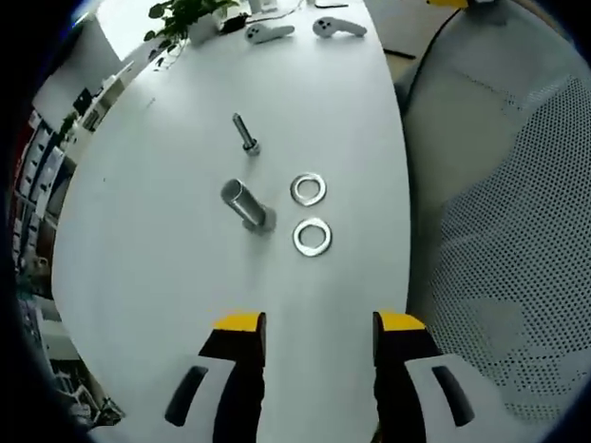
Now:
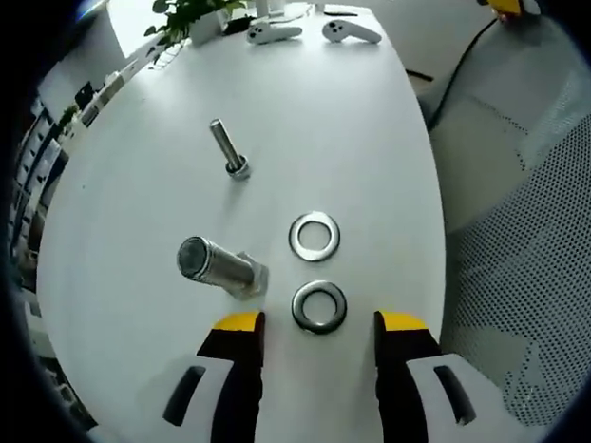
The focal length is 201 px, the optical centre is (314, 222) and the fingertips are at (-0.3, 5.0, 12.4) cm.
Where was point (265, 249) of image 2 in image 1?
[273, 199]
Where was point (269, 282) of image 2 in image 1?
[276, 220]
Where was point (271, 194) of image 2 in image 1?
[277, 163]
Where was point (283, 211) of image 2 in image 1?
[287, 174]
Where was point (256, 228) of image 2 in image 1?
[267, 186]
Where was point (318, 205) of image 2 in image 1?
[311, 168]
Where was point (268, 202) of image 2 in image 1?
[275, 168]
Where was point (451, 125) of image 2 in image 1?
[421, 107]
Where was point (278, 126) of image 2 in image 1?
[279, 115]
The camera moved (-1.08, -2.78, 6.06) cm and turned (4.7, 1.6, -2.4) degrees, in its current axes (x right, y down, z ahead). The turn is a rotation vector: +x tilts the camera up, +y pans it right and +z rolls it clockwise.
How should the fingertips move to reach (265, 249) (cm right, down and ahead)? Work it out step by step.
In image 1: (273, 199)
Lens distortion: small
Without the rotation = (273, 199) rotated by (-4.7, -1.6, 2.4) degrees = (268, 214)
Parallax in y = 214 - 249 = -35 px
Pixels from centre = 214 - 222 = -8 px
Depth = (focal length · move down - pixels from centre · move ahead) / parallax = (201 · (-2.78) - (-8) · 6.06) / (-35) = (-558.78 - (-48.48)) / (-35) = -510.3 / (-35) = 14.6 cm
Right of the camera = (x - centre x) · depth / focal length = (265 - 314) · 14.6 / 201 = -3.6 cm
Down from the camera = (y - centre y) · depth / focal length = (249 - 222) · 14.6 / 201 = 2.0 cm
From the fingertips = (right, down, depth) - fingertips = (-3.6, 2.0, 14.6) - (-0.3, 5.0, 12.4) = (-3.3, -3.0, 2.2) cm
Between the fingers? no
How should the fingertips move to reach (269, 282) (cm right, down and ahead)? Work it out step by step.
In image 1: (276, 220)
Lens distortion: small
Without the rotation = (276, 220) rotated by (-4.7, -1.6, 2.4) degrees = (270, 235)
Parallax in y = 235 - 282 = -47 px
Pixels from centre = 235 - 222 = 13 px
Depth = (focal length · move down - pixels from centre · move ahead) / parallax = (201 · (-2.78) - 13 · 6.06) / (-47) = (-558.78 - 78.78) / (-47) = -637.56 / (-47) = 13.6 cm
Right of the camera ≈ -3.2 cm
Down from the camera ≈ 4.3 cm
From the fingertips = (right, down, depth) - fingertips = (-3.2, 4.3, 13.6) - (-0.3, 5.0, 12.4) = (-2.9, -0.7, 1.2) cm
Between the fingers? maybe
